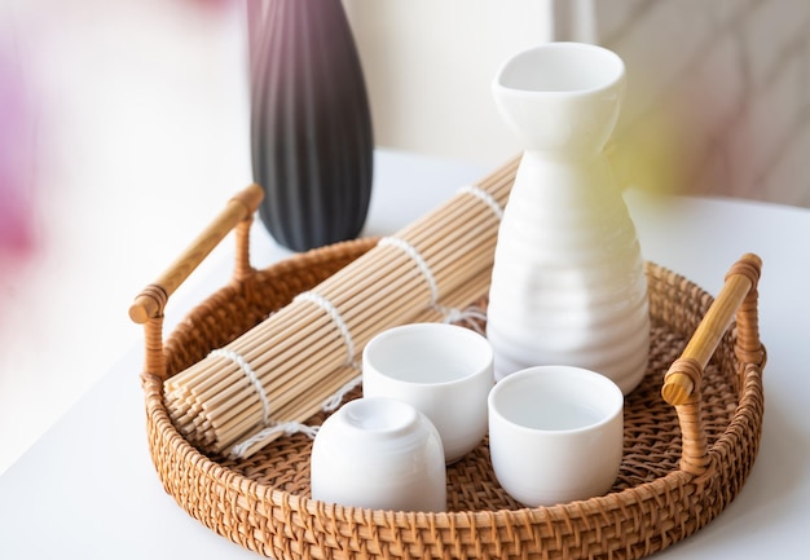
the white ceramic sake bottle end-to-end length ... 133 millimetres
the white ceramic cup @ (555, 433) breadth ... 53 millimetres
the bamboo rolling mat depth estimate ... 814 millimetres
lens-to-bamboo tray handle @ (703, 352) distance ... 698 millimetres
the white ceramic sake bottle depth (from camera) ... 747 millimetres
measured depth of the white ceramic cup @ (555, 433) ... 685 millimetres
